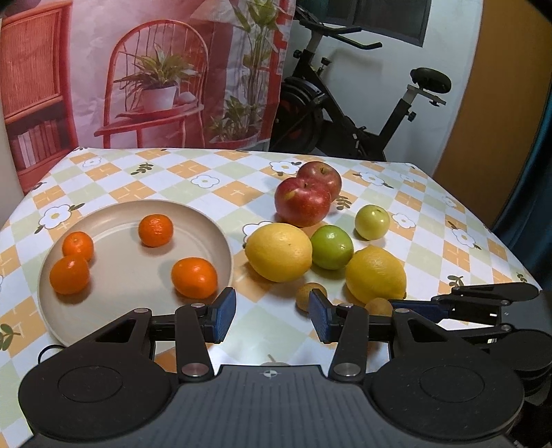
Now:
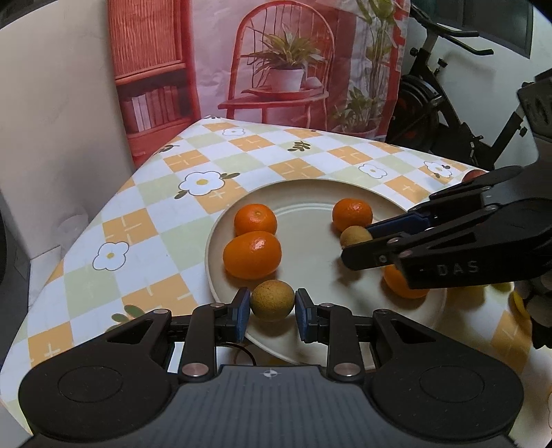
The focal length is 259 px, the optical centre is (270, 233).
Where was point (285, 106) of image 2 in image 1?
[159, 124]
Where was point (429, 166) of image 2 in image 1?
[274, 166]
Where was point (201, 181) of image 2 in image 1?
[55, 215]
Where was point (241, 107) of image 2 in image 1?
[116, 131]
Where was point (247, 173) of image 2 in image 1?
[90, 202]
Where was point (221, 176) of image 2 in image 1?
[70, 208]
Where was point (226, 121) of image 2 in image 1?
[90, 151]
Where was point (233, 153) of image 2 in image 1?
[85, 184]
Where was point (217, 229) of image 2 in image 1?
[50, 257]
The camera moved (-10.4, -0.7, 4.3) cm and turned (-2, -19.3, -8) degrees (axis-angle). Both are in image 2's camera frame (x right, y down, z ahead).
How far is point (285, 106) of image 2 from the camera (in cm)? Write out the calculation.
Match in image 1: (159, 124)
Lens distortion: too large to triangulate
Depth: about 81.6 cm
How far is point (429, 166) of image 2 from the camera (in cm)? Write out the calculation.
Match in image 1: (274, 166)
Lens distortion: too large to triangulate
Depth: about 38.2 cm
